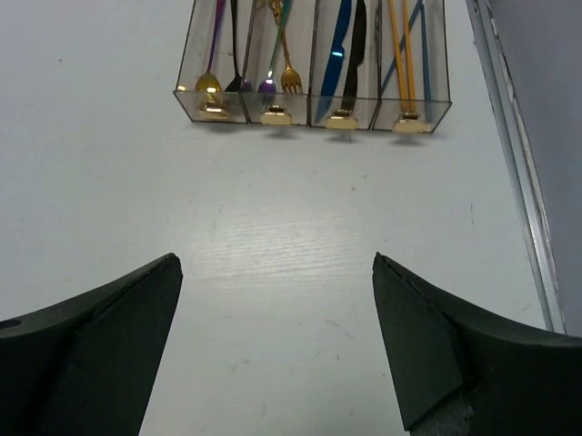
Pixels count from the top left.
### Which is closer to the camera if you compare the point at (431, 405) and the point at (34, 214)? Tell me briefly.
Going with the point at (431, 405).

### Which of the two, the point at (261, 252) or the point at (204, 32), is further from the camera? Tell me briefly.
My answer is the point at (204, 32).

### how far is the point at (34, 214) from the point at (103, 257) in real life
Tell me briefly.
About 4.6 inches.

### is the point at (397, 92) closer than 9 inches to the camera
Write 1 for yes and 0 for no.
0

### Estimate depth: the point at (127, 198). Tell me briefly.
Close to 17.7 inches.

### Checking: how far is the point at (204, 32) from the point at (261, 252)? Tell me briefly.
They're about 13.5 inches apart.

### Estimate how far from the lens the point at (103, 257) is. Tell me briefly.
It's 17.0 inches away.

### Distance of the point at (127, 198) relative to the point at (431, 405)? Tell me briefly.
roughly 17.4 inches

